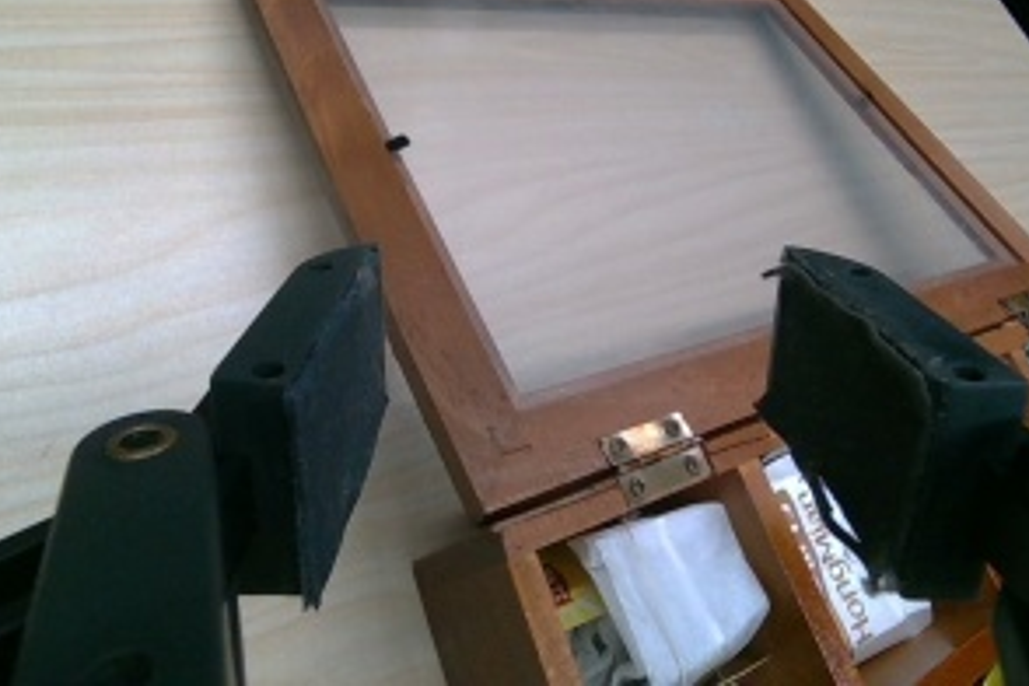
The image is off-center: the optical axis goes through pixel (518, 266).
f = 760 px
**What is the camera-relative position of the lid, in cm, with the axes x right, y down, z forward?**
[3.2, -5.3, 28.4]

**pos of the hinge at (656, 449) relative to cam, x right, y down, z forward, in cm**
[3.0, 4.0, 16.6]

